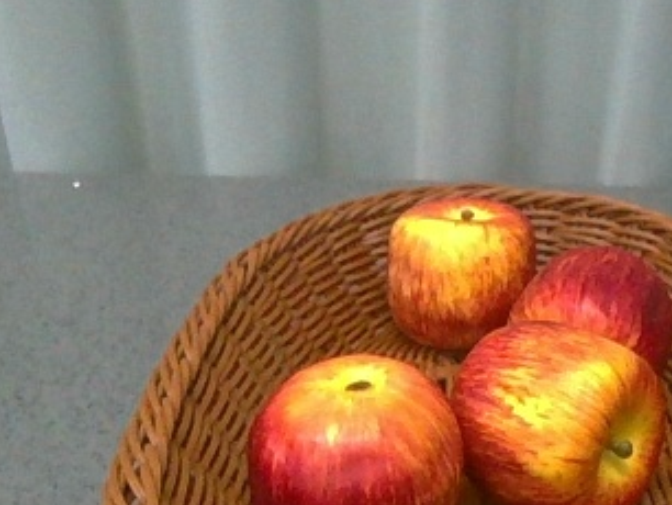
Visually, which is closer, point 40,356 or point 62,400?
point 62,400

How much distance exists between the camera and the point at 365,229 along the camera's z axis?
435mm

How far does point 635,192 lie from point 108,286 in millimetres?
380

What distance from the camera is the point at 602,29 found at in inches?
24.84

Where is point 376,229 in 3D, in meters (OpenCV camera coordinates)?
(0.021, -0.011, 0.436)

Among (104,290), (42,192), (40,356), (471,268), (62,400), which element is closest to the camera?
(471,268)

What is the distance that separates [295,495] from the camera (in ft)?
0.818

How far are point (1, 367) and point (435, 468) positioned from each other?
26.6 cm

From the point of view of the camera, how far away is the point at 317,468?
0.248 m

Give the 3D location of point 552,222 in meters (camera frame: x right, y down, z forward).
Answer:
(0.108, -0.015, 0.433)

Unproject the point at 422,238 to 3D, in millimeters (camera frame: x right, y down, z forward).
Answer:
(39, -6, 387)

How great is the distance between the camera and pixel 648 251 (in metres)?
0.403

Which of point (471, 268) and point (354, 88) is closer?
point (471, 268)

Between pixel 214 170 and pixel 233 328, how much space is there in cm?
37.3

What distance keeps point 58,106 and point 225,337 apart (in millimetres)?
431

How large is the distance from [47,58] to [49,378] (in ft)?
1.109

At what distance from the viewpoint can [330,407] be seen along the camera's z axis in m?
0.258

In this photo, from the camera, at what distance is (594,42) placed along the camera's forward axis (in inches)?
25.11

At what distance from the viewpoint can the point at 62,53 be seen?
0.692 metres

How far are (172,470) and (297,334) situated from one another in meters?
0.139

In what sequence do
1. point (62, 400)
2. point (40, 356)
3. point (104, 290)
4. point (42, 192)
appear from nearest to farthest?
point (62, 400) < point (40, 356) < point (104, 290) < point (42, 192)

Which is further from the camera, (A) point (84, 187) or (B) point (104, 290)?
(A) point (84, 187)

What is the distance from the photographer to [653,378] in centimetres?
28.5
